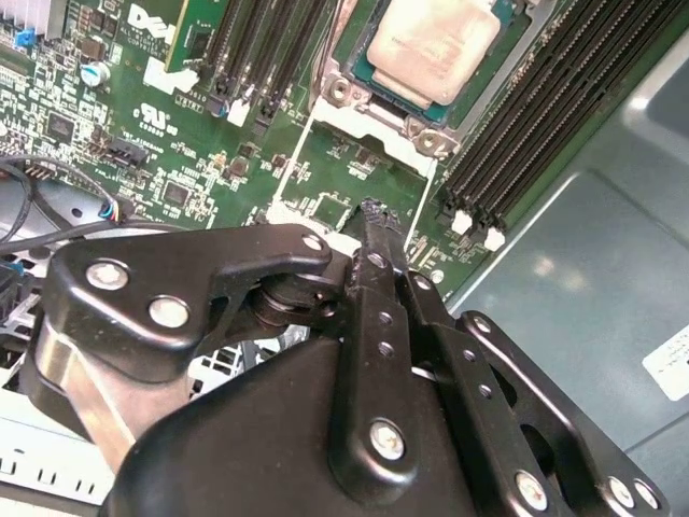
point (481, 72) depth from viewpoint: 18.3 cm
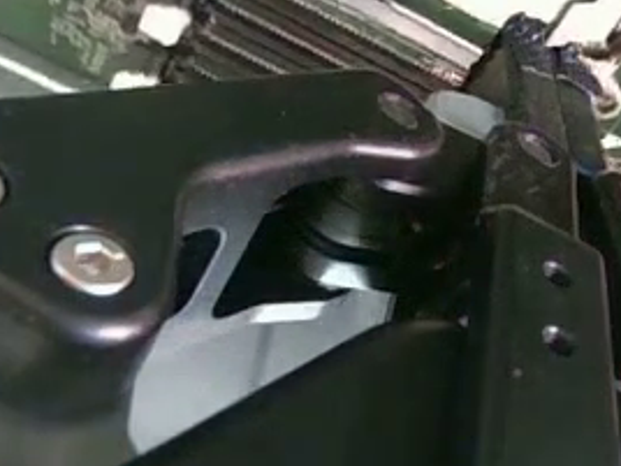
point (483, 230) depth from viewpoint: 9.7 cm
